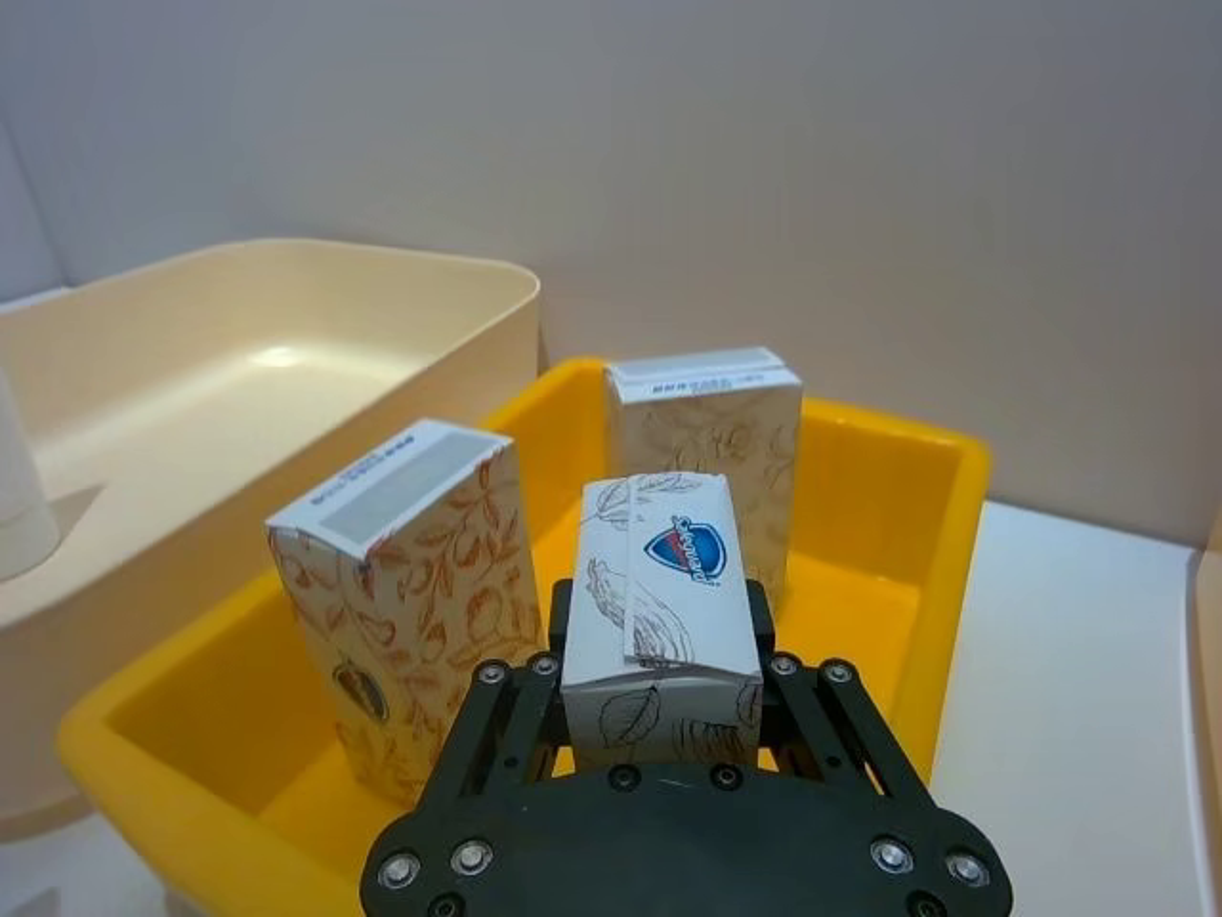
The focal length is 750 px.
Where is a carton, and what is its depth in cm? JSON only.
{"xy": [401, 554], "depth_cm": 17.9}
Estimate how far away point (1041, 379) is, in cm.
33.3
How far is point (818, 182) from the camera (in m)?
0.337
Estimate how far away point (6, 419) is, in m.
0.307
